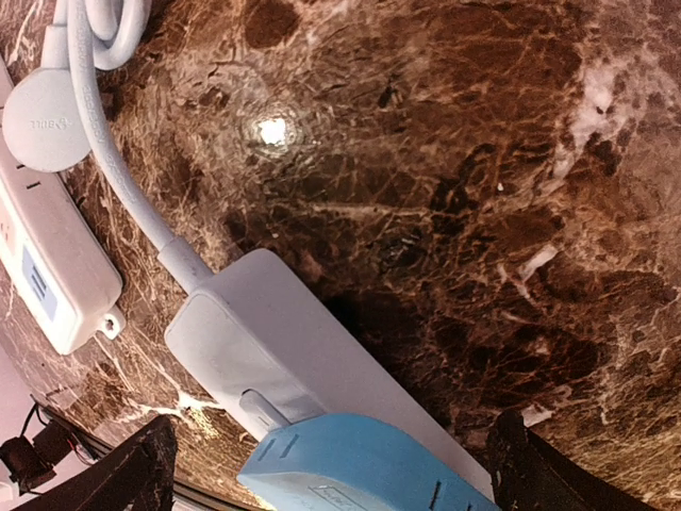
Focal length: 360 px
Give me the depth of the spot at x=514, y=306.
3.3 inches

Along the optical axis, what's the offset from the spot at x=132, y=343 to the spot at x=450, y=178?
-3.9 inches

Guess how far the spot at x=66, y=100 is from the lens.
3.5 inches

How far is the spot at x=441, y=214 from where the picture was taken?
3.2 inches

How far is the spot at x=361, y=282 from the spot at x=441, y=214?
1.2 inches

